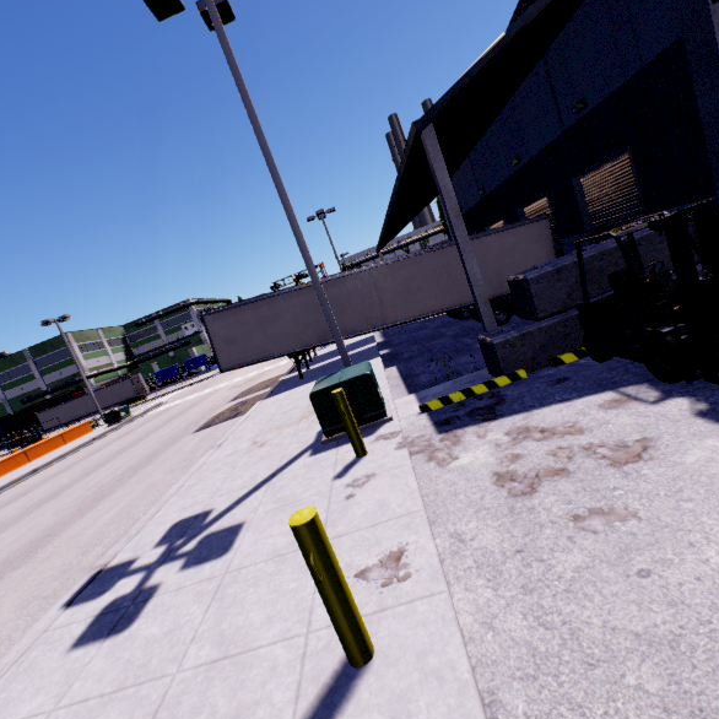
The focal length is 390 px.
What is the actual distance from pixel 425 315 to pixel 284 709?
15.4m

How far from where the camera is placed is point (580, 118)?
12656 millimetres

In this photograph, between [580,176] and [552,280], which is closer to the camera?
[552,280]

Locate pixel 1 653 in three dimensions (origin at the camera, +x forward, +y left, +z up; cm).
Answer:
(516, 486, -399)

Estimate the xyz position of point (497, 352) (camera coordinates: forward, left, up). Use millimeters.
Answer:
(8096, -2800, 133)

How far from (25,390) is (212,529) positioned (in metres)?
85.5

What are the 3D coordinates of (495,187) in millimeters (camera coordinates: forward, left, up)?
(20654, -6997, 8935)

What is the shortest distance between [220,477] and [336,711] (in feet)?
20.5

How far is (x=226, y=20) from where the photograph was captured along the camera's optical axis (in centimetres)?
924

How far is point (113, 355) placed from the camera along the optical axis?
7695 centimetres

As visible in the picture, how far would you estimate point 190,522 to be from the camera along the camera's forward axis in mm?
6482

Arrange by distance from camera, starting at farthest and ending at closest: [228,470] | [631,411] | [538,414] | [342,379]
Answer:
[228,470], [342,379], [538,414], [631,411]

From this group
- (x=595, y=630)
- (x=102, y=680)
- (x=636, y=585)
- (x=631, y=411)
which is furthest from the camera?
(x=631, y=411)

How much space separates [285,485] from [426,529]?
10.4 ft

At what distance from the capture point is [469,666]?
2567 millimetres

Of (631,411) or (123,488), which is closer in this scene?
(631,411)

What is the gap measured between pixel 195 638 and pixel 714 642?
159 inches

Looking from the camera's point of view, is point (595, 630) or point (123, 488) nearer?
point (595, 630)

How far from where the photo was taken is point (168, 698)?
3.15 meters

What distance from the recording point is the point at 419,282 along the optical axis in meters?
16.9

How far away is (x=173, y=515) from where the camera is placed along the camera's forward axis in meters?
7.03

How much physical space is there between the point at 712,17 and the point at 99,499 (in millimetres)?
18127

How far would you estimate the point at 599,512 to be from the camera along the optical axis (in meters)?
3.69
